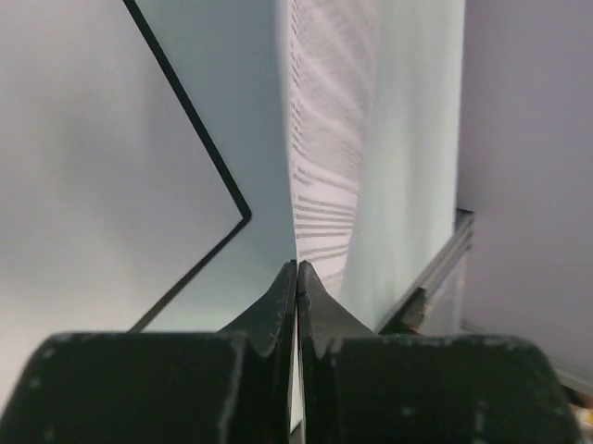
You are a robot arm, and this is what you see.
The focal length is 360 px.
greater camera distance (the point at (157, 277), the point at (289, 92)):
the point at (289, 92)
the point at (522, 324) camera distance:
71.8 cm
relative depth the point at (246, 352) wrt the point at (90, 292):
-14.7 cm
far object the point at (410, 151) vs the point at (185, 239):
the point at (410, 151)
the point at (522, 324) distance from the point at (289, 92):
71.4 cm
